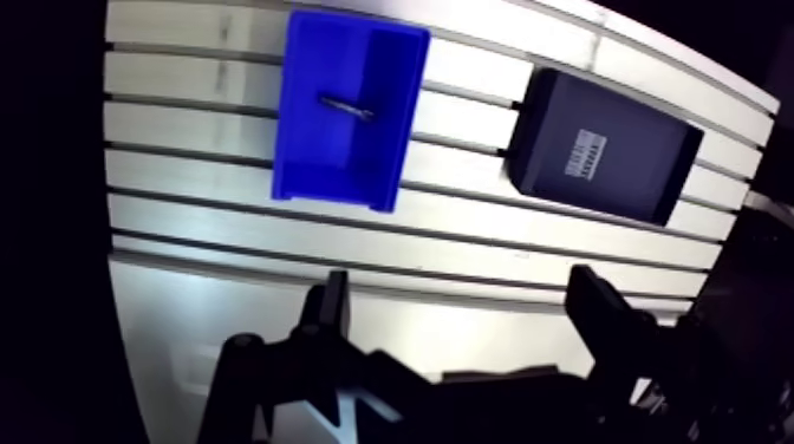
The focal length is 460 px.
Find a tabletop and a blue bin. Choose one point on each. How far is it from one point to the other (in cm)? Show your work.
Tabletop: at (473, 230), depth ~ 47.4 cm
Blue bin: at (334, 189), depth ~ 40.7 cm
Offset in the image plane ~ 14.4 cm
Depth offset = 47.4 - 40.7 = 6.7 cm
Total distance = sqrt(offset in the image plane**2 + depth offset**2) = sqrt(14.4**2 + 6.7**2) = 15.9 cm
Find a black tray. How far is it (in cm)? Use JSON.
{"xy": [644, 177], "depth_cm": 45.1}
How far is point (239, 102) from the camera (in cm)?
39.0
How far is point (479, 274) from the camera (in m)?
0.502
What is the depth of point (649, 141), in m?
0.431
